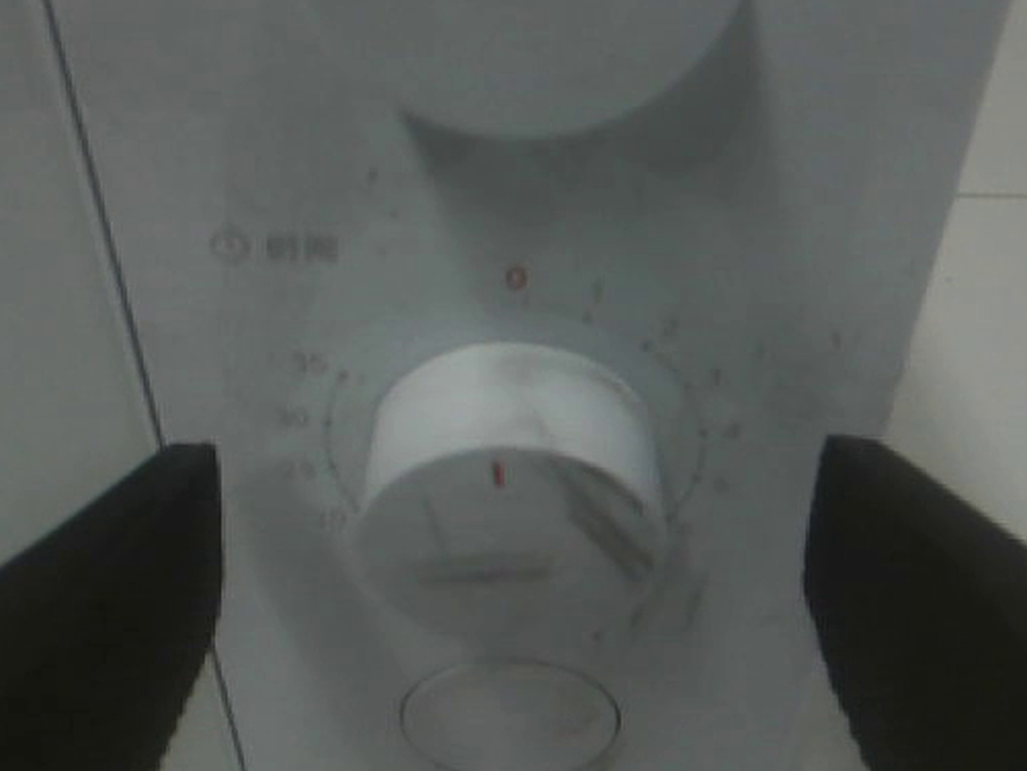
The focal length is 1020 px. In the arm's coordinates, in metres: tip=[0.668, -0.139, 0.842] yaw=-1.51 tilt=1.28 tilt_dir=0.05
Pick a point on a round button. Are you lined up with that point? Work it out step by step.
Round button: at (507, 724)
Going straight down, the gripper lands at: (517, 512)
Offset right in the image ≈ 0.003 m
Offset up in the image ≈ 0.009 m, ignoring height (the point only appears below the landing spot because of the viewpoint)
Image right, in the arm's axes = (cos(yaw), sin(yaw)) = (cos(-1.51), sin(-1.51)) = (0.061, -0.998)
Image up, in the arm's axes = (-sin(yaw), cos(yaw)) = (0.998, 0.061)
Move = offset right × image right + offset up × image up = 0.003 × (0.061, -0.998) + 0.009 × (0.998, 0.061) = (0.009, -0.002) m
Target = tip + move = (0.668, -0.139) + (0.009, -0.002) = (0.677, -0.141) m
Distance to move = √(0.009² + (-0.002)²) = 0.009 m
Lined up (within 0.02 m)? 0.009 < 0.02, so yes
